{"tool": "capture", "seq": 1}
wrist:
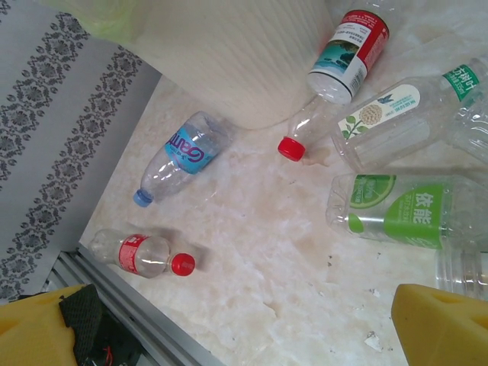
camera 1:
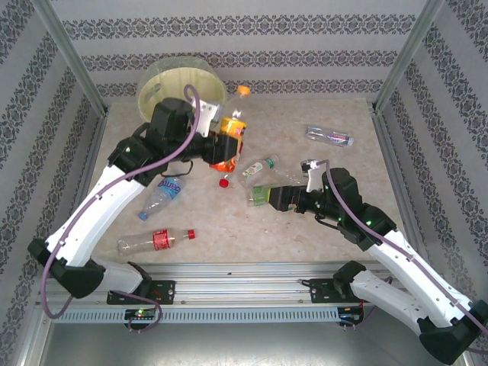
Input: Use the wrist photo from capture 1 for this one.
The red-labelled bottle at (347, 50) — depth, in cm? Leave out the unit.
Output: 34.7
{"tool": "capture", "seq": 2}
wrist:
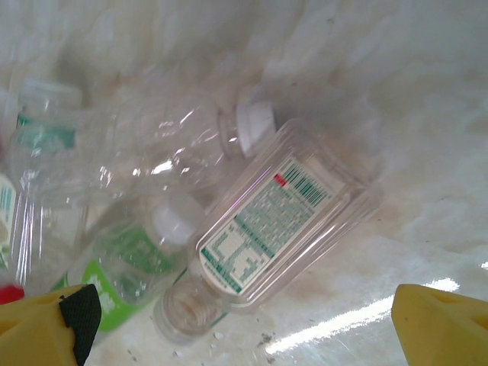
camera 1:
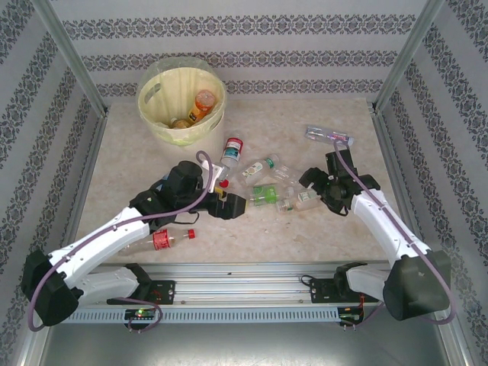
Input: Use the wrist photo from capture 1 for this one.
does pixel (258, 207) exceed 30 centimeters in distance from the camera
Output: yes
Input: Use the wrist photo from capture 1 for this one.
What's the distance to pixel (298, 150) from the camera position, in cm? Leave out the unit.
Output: 36.2
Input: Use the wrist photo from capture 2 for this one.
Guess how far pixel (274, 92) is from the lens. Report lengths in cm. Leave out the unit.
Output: 18.9
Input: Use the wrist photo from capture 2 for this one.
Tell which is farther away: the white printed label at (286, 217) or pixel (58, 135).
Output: pixel (58, 135)
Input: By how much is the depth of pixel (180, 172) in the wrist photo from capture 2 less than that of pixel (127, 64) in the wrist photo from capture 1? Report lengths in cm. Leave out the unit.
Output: 54.0
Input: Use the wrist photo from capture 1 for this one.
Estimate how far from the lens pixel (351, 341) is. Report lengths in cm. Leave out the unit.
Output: 28.3
